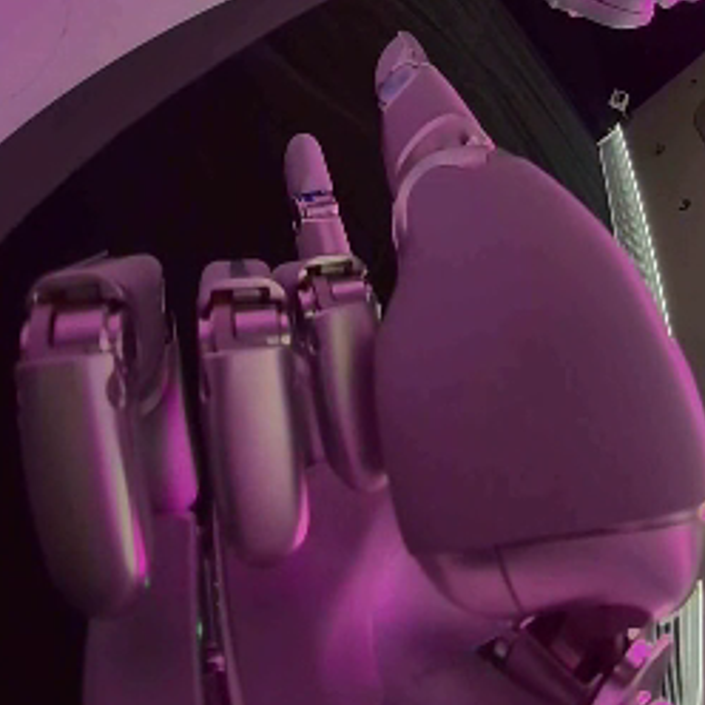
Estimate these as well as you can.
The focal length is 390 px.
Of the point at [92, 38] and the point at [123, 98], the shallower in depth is the point at [92, 38].
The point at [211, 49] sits 30.9 cm from the camera.
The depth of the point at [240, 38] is 34.3 cm.
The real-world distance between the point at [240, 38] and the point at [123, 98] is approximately 16.3 cm.
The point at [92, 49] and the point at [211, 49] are 18.1 cm apart.
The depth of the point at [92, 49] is 16.1 cm.
